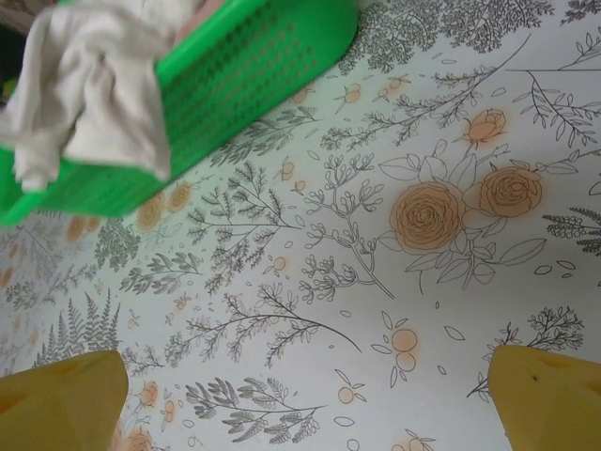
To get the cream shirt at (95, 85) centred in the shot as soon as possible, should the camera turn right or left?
Left
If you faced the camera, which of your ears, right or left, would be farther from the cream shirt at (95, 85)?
Left
